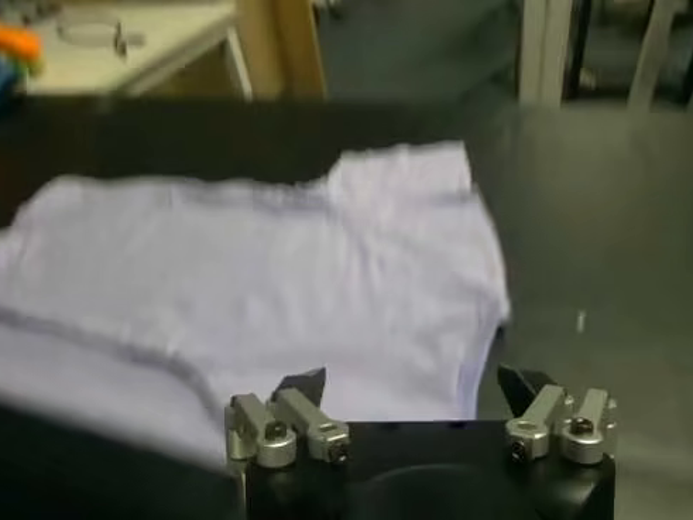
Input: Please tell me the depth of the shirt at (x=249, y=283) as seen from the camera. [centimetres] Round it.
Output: 47 centimetres or so.
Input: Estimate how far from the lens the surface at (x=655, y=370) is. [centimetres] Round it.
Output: That's 33 centimetres.
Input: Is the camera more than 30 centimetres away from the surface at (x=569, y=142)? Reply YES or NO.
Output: YES
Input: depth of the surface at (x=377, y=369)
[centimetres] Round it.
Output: The camera is 37 centimetres from the surface at (x=377, y=369).
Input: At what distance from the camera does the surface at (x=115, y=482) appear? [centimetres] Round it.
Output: 34 centimetres or so.
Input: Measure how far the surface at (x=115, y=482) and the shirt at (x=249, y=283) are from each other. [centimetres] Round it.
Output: roughly 20 centimetres
